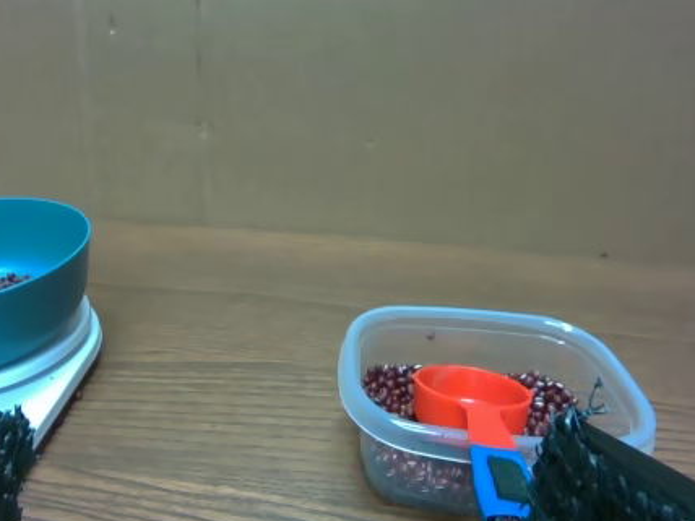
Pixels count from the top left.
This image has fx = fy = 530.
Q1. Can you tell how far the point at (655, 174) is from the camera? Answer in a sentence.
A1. The point at (655, 174) sits 60.6 cm from the camera.

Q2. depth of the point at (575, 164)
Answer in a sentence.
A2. The distance from the camera to the point at (575, 164) is 60.3 cm.

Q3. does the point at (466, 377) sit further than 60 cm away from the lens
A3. no

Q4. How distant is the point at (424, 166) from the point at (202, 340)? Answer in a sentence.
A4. A straight line from the point at (202, 340) to the point at (424, 166) would be 32.2 cm long.

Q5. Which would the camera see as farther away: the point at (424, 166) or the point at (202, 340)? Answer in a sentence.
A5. Out of the point at (424, 166) and the point at (202, 340), the one further from the camera is the point at (424, 166).

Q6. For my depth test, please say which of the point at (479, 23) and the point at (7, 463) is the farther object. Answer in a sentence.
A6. Comparing the point at (7, 463) and the point at (479, 23), the more distant object is the point at (479, 23).

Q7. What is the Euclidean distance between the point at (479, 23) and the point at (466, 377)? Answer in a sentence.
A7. distance from the point at (479, 23) to the point at (466, 377) is roughly 37.8 cm

